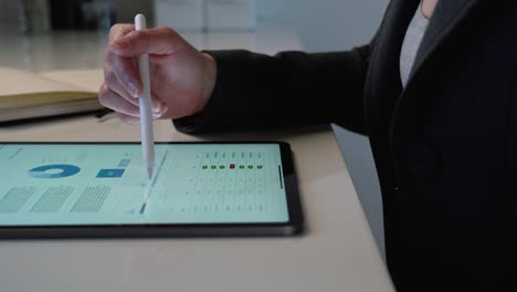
Measure the white stylus for me, longest side.
A: 84 mm
B: 158 mm
C: 298 mm
Answer: B
gripper aperture needed for the white stylus in mm?
Answer: 10 mm
Depth reading at the white stylus?
A: 883 mm
B: 1372 mm
C: 2129 mm
Answer: A
